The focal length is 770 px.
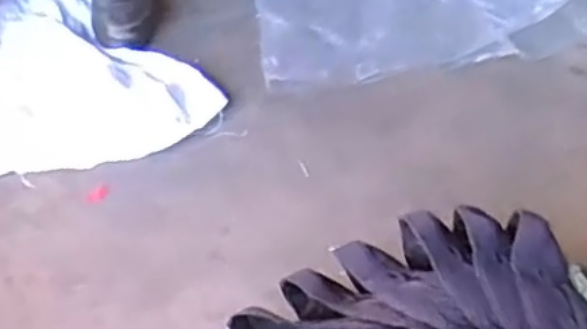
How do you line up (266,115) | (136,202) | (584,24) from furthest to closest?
1. (584,24)
2. (266,115)
3. (136,202)

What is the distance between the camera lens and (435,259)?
0.796 metres

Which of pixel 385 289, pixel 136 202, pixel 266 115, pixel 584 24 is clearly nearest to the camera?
pixel 385 289

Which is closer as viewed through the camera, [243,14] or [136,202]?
[136,202]

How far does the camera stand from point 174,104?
1.135 meters

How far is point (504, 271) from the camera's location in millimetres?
803

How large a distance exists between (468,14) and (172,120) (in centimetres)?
54.0

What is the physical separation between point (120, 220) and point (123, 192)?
55 millimetres

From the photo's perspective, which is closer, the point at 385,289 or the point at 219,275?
the point at 385,289

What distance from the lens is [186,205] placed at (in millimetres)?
1025

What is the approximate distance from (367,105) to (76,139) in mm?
450

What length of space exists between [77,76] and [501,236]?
0.675 metres

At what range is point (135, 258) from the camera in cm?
95.7

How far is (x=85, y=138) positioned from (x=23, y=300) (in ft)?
0.914

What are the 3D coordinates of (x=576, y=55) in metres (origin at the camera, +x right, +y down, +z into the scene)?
(0.490, -0.188, 1.414)

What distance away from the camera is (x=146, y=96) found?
1.137 metres

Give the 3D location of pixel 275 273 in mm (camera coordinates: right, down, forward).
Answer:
(-23, 137, 967)

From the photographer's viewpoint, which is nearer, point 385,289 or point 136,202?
point 385,289

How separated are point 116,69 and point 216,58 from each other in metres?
0.171

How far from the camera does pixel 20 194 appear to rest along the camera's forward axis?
103.5cm

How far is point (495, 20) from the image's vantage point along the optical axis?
1.336 metres

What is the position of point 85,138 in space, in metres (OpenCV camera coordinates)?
(-0.301, -0.038, 1.098)

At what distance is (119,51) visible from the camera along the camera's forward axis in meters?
1.197
